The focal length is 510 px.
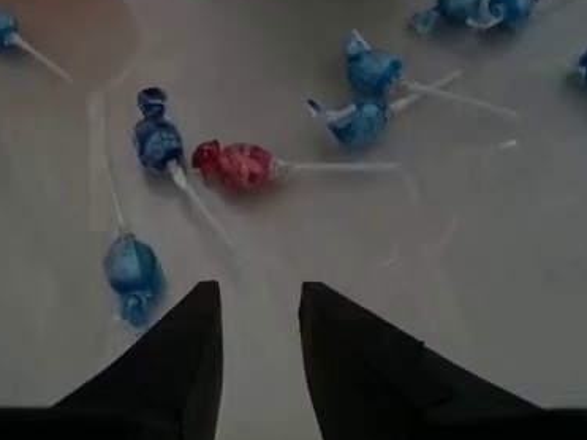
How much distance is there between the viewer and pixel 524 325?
0.193 metres

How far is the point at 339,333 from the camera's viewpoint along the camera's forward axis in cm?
8.2

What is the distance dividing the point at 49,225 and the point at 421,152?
0.531 feet

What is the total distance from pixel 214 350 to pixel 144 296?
106mm

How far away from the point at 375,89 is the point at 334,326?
0.583 feet

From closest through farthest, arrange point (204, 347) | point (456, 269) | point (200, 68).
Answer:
1. point (204, 347)
2. point (456, 269)
3. point (200, 68)

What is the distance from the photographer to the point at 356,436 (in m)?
0.078

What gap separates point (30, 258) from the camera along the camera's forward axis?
0.194m

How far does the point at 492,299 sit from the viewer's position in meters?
0.197

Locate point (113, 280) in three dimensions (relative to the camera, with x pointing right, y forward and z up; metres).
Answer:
(-0.065, 0.178, -0.022)

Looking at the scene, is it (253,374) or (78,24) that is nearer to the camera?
(253,374)

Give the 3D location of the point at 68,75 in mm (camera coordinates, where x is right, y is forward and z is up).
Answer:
(-116, 251, 75)

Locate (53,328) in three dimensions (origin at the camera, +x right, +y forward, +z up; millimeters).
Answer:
(-88, 179, -40)

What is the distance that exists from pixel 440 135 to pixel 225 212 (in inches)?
4.04

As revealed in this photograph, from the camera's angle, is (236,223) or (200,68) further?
(200,68)

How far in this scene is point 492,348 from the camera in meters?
0.187

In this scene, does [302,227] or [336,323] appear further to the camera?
[302,227]

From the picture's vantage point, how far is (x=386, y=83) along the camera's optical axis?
0.790 feet

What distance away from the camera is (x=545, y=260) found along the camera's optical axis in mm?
208

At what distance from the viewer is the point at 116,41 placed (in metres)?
0.266

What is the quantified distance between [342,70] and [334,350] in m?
0.200

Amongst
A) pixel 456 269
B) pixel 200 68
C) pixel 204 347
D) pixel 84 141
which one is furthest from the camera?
pixel 200 68

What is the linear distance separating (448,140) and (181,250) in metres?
0.127
